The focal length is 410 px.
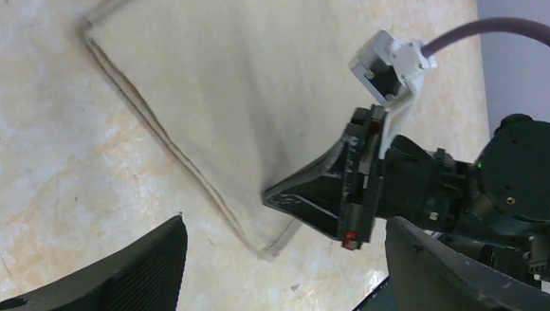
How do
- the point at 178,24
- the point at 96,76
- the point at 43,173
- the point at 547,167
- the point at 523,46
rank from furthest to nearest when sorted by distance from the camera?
the point at 523,46 → the point at 178,24 → the point at 96,76 → the point at 43,173 → the point at 547,167

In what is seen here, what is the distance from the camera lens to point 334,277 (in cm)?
45.3

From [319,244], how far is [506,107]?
554mm

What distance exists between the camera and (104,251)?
0.931 ft

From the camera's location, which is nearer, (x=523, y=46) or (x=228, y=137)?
(x=228, y=137)

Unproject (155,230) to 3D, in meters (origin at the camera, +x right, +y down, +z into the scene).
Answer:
(-0.038, 0.024, 0.129)

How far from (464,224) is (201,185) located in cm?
20.2

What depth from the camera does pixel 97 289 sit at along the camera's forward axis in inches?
3.23

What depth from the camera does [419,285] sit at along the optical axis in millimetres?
108

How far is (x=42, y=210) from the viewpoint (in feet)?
0.844

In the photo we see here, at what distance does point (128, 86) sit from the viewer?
0.295 metres

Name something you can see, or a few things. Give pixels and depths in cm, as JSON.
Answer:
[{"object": "napkin", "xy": [238, 70], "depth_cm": 36.0}]

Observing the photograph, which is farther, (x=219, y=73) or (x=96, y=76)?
(x=219, y=73)

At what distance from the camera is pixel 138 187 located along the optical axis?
0.300 metres

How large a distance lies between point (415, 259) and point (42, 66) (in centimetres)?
24.9

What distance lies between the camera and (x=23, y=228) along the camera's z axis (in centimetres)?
25.0

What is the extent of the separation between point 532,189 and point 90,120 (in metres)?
0.272

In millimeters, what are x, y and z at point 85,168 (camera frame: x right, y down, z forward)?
(-126, 9, 276)
